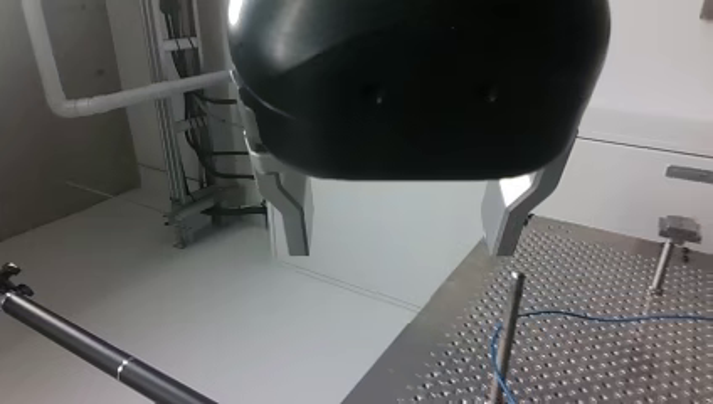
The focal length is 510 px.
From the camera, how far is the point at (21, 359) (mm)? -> 1552 mm.
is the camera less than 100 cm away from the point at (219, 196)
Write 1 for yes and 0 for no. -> 0
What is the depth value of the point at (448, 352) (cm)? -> 58 cm.
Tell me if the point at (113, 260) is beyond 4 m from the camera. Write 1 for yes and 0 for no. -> 0
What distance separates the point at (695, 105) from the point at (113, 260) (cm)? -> 198 cm.
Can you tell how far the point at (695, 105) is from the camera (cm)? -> 115 cm.
